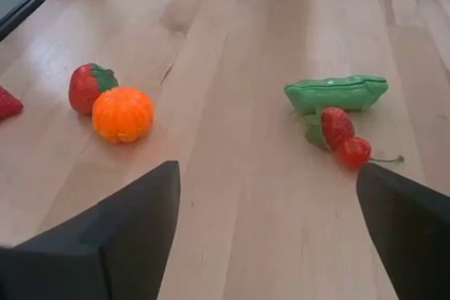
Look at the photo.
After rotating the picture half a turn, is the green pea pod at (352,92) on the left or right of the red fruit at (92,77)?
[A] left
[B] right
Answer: [A]
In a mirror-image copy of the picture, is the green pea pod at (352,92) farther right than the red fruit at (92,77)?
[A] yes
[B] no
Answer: [B]
